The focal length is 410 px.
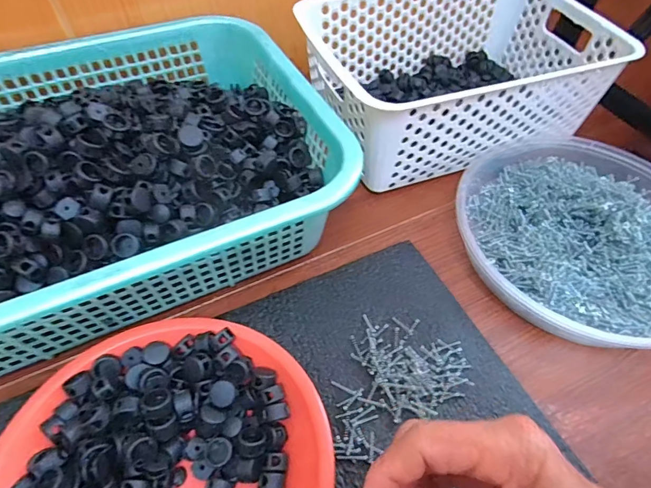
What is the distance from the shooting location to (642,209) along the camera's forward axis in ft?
1.17

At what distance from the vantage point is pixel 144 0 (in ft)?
1.40

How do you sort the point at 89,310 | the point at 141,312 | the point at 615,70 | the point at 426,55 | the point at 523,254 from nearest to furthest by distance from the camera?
the point at 89,310 → the point at 141,312 → the point at 523,254 → the point at 615,70 → the point at 426,55

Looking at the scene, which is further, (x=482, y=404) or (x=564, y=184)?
(x=564, y=184)

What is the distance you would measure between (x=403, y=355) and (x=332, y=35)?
0.36 metres

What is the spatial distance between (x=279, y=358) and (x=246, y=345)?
2.7cm

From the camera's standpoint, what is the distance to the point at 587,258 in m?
0.36

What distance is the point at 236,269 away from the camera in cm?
32.6

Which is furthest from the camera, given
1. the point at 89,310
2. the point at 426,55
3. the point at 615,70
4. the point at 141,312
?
the point at 426,55

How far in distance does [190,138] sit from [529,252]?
0.955 ft

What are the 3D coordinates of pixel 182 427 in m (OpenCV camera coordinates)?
(-0.091, 0.119, 0.263)

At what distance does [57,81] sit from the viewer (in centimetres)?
41.6

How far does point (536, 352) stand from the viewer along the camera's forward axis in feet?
1.06

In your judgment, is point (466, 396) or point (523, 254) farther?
point (523, 254)

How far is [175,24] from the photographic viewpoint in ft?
1.44

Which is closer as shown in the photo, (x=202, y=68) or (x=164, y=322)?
(x=164, y=322)

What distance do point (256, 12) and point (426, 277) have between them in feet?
1.20

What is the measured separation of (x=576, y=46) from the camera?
0.46 meters

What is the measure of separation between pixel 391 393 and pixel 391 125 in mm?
218

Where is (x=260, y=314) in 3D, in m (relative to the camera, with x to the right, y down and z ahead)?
(-0.052, 0.058, 0.332)

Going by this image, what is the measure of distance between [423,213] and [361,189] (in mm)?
69

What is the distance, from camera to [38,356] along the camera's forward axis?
297 mm

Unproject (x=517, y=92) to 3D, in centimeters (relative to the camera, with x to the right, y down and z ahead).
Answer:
(17.3, -13.6, 36.9)
